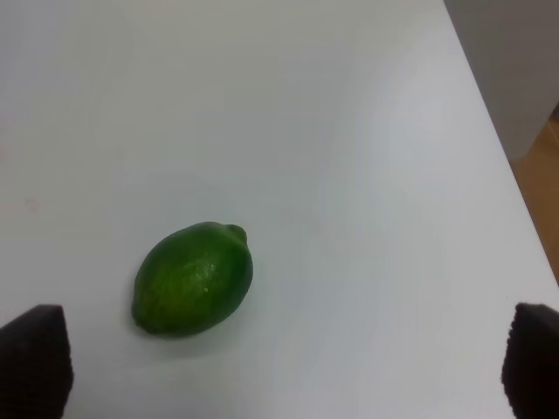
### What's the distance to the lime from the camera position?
33cm.

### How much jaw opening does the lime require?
8cm.

